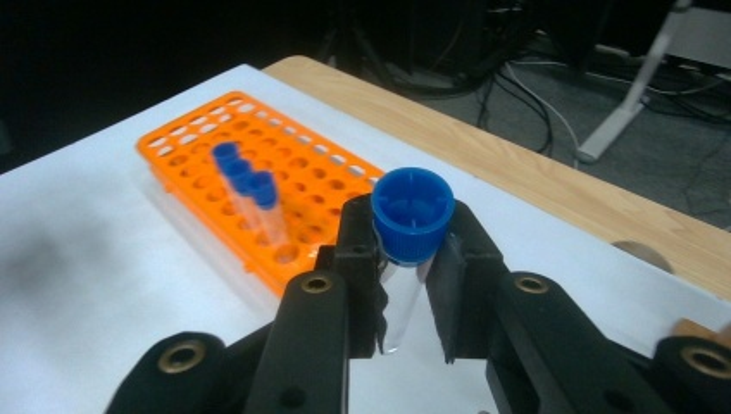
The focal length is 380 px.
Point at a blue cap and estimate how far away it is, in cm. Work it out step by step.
Location: (412, 199)
Opposite edges: (393, 260), (423, 170)
Apparent span = sqrt((423 - 393)^2 + (260 - 170)^2) = 95 px
Real span ≈ 2.2 cm
Distance = focal length * real span / apparent span = 380 * 2.2 / 95 = 8.8 cm
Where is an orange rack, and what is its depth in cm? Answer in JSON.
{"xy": [323, 175], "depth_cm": 31.8}
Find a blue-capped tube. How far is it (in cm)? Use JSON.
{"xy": [262, 185], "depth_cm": 21.4}
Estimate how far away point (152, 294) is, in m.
0.298
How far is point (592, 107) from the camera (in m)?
1.506
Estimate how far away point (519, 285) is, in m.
0.069
